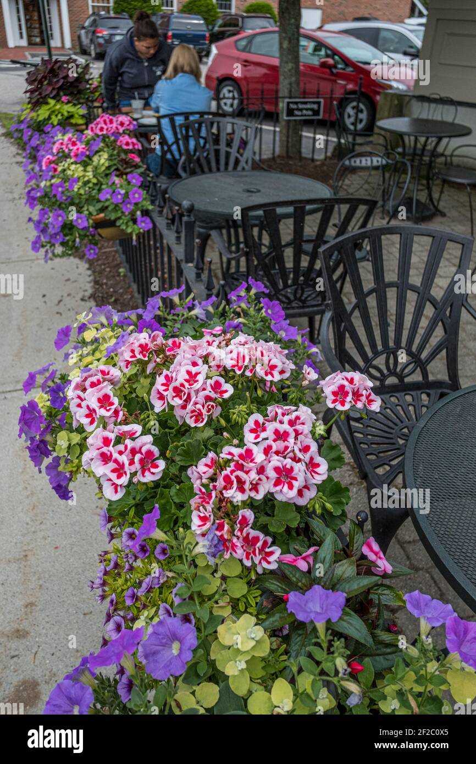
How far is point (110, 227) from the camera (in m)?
3.771
